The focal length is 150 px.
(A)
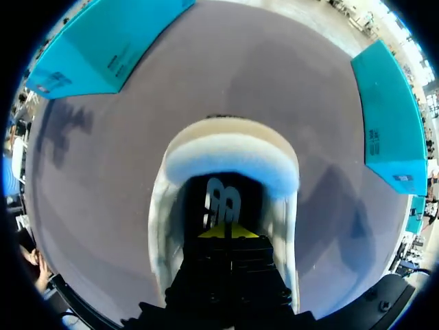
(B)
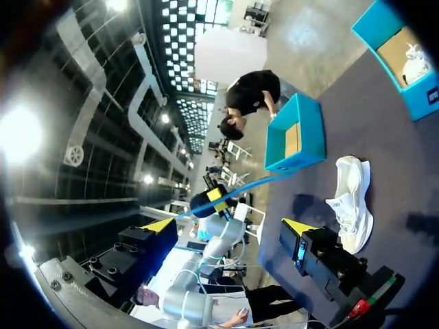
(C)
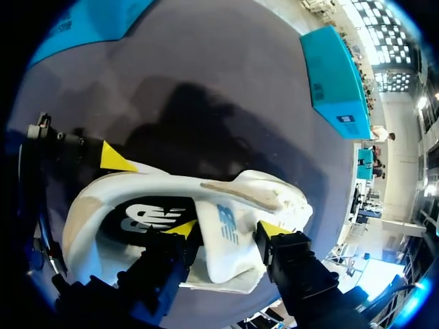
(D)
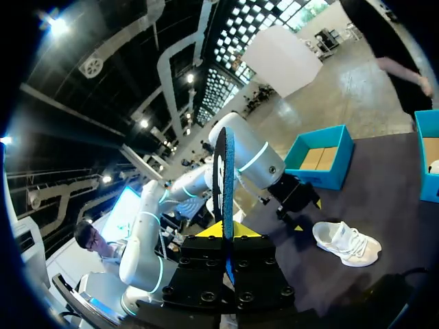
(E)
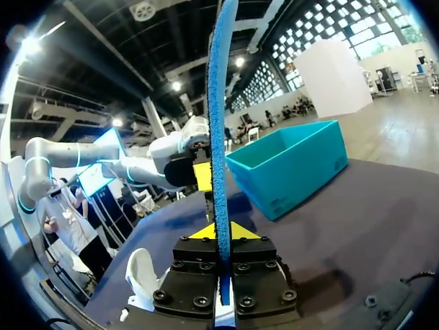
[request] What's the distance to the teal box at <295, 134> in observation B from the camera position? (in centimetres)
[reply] 77.3 cm from the camera.
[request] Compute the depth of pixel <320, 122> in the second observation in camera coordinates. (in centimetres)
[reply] 53.6 cm, roughly.
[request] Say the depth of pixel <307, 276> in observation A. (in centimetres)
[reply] The camera is 16.2 cm from pixel <307, 276> in observation A.
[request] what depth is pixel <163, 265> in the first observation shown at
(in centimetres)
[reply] Maybe 6.9 cm.
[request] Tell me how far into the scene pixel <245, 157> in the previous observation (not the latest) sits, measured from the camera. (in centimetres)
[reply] Around 31.0 cm.
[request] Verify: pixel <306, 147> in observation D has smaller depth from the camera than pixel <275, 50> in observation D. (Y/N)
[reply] Y
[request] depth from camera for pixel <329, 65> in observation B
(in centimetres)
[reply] Close to 122.2 cm.
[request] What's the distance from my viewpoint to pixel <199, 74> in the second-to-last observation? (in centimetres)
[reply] It's roughly 670.6 cm from the lens.
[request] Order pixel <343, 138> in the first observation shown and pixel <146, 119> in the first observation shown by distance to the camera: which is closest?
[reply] Pretty sure it's pixel <146, 119> in the first observation shown.
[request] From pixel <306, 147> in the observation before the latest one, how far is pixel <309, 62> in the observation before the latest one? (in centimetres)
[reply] Somewhere around 567.7 cm.
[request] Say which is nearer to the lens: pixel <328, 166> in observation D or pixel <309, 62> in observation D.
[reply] pixel <328, 166> in observation D
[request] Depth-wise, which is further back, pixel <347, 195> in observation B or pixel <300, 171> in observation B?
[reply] Pixel <300, 171> in observation B, I'd say.
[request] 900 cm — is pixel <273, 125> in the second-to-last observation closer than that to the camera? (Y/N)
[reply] Y
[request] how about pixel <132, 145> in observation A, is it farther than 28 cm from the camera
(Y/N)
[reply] N
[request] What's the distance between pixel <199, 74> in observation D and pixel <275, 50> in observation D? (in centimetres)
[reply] Roughly 452.0 cm in a straight line.
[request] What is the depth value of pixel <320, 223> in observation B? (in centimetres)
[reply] It's about 46.0 cm away.
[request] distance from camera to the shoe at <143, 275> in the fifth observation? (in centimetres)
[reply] Around 12.7 cm.
